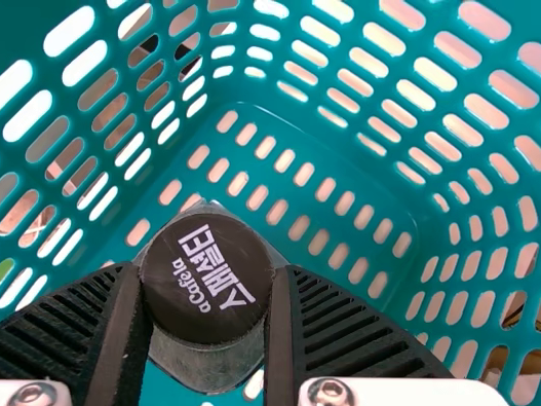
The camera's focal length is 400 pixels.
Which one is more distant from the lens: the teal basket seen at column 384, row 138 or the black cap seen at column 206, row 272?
It would be the teal basket.
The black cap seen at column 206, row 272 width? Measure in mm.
About 38 millimetres.
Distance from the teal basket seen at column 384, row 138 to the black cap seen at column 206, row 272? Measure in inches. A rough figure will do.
It comes to 8 inches.
